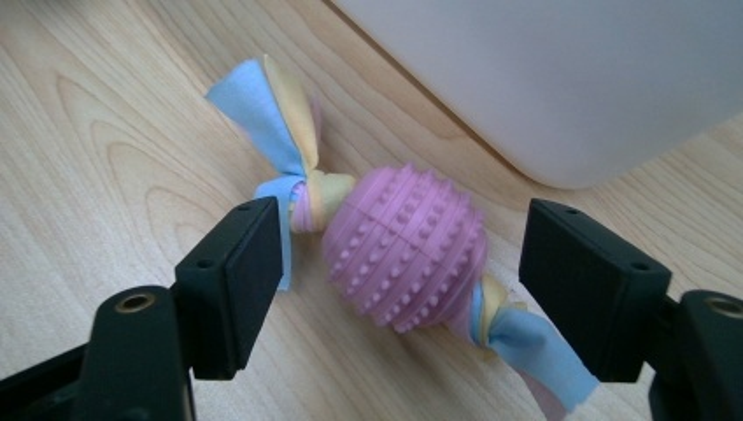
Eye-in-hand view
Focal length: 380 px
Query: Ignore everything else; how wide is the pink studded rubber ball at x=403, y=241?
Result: About 2 inches, judging by the image.
